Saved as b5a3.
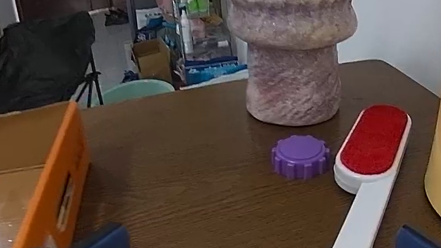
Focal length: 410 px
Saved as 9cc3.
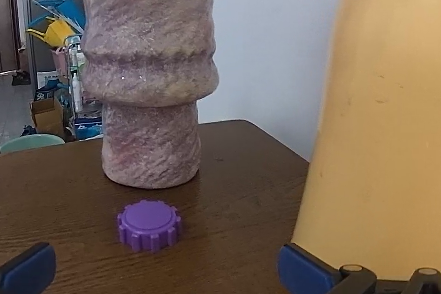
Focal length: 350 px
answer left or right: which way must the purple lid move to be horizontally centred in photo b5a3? left
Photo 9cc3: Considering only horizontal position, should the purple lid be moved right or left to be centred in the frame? right
